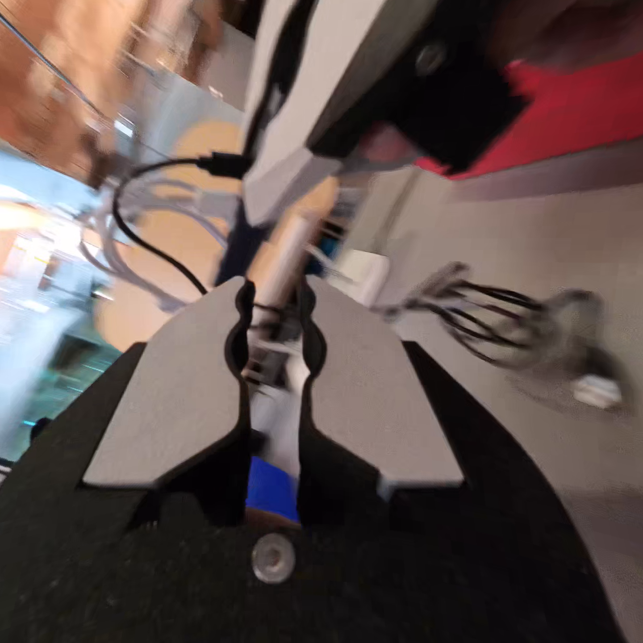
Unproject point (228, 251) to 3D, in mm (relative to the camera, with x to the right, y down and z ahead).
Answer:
(-48, -36, 177)

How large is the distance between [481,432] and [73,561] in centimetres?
7.3

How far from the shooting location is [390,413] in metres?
0.078

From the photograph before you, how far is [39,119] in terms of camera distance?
3.857 meters

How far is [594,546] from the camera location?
178 millimetres

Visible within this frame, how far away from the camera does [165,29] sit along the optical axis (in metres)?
4.363

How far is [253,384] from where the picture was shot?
968 mm

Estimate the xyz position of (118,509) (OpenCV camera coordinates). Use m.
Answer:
(-0.033, 0.030, 0.056)

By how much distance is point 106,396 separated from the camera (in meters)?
0.074

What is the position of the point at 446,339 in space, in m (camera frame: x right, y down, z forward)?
(0.101, 0.013, 0.318)

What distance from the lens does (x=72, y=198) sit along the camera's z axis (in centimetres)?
378.3

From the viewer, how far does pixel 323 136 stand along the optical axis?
0.093 meters

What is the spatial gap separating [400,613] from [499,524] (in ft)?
0.077

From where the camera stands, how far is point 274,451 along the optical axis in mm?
531

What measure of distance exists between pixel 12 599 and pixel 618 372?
24.2 cm
